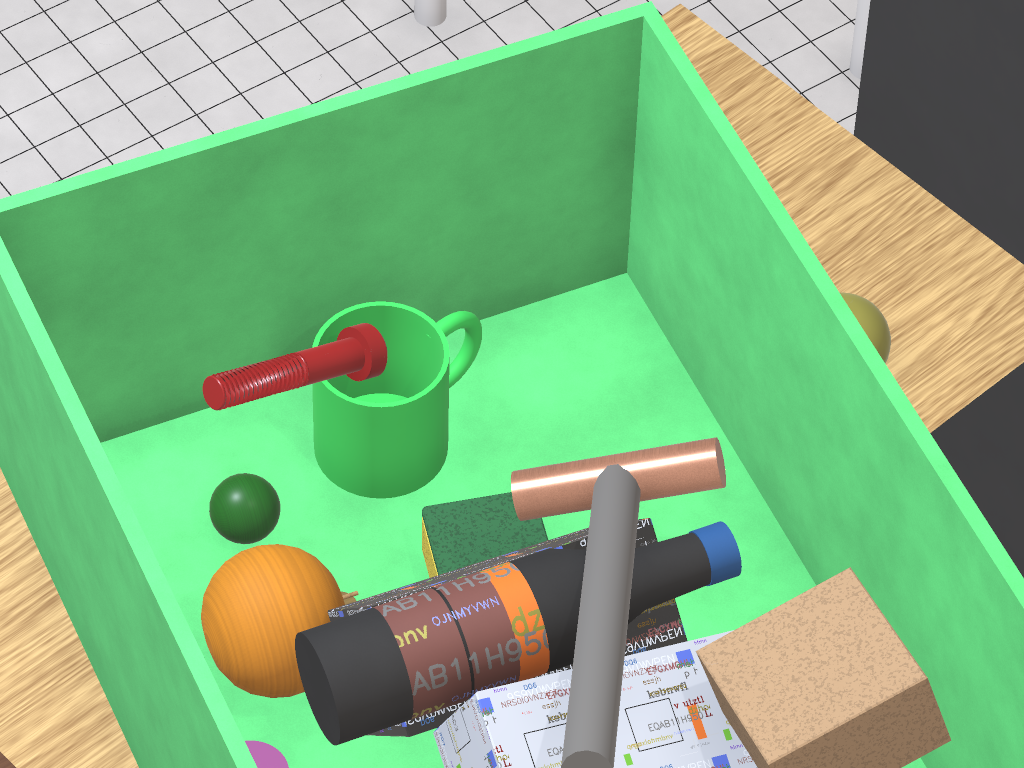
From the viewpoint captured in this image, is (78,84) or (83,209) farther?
(78,84)

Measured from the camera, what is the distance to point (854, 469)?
7.230 ft

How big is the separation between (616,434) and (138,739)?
35.2 cm

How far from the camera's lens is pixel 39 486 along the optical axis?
2256mm

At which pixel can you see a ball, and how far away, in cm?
[244, 508], 229.9 cm

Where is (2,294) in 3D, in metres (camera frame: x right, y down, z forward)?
(-0.268, -0.047, 2.178)

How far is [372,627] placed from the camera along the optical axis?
2074mm

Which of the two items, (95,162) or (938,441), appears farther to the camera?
(95,162)

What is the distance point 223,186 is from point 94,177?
0.258ft

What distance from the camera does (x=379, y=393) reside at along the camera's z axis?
94.28 inches

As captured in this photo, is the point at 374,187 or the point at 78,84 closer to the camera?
the point at 374,187

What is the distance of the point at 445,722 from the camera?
2081mm

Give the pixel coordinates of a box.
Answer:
[824, 684]

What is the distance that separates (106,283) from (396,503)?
214 millimetres

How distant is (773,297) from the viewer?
2.239 metres

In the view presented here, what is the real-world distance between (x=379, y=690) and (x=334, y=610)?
140mm

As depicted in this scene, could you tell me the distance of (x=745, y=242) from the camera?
2254mm

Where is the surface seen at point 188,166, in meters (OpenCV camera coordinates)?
(-0.174, -0.117, 2.229)

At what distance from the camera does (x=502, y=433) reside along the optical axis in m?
2.383
